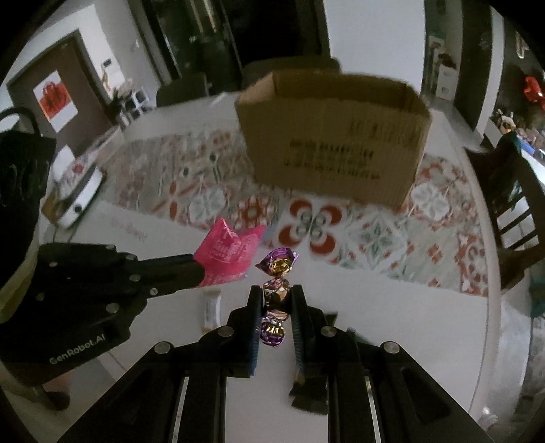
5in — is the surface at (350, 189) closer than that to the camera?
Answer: no
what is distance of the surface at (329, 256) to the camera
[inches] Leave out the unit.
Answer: 10.1
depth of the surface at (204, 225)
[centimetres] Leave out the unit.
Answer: 32.2
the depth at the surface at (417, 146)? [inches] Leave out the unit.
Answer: 7.0
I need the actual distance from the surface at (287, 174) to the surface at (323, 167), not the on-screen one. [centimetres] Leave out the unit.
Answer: 5.8
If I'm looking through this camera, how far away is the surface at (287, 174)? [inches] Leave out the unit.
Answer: 11.7
